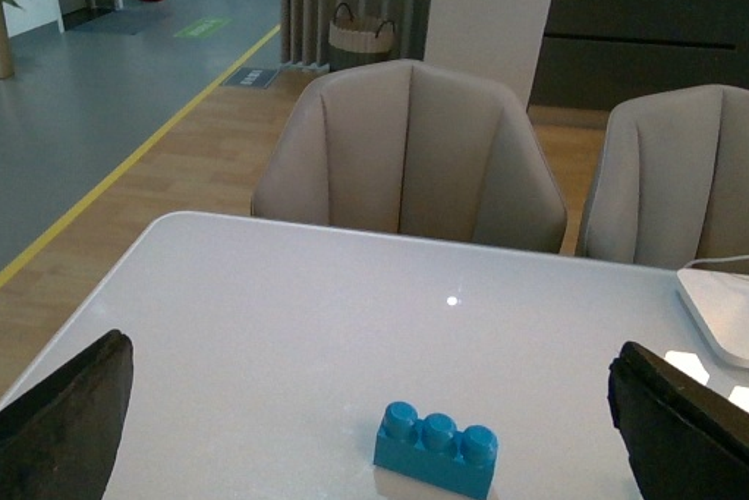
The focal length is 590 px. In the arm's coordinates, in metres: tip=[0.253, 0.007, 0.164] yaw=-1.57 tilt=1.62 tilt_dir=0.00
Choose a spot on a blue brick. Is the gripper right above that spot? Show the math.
Blue brick: at (437, 449)
Going straight down, the gripper lands: below the image
Error right in the image ≈ 0.092 m
Error up in the image ≈ 0.242 m
Image right, in the arm's axes = (cos(yaw), sin(yaw)) = (cos(-1.57), sin(-1.57)) = (0.001, -1.000)
Image up, in the arm's axes = (-sin(yaw), cos(yaw)) = (1.000, 0.001)
Move = error right × image right + error up × image up = 0.092 × (0.001, -1.000) + 0.242 × (1.000, 0.001) = (0.242, -0.092) m
Target = tip + move = (0.253, 0.007) + (0.242, -0.092) = (0.495, -0.085) m
Distance to move = √(0.242² + (-0.092)²) = 0.259 m
Lined up (within 0.02 m)? 0.259 ≥ 0.02, so no
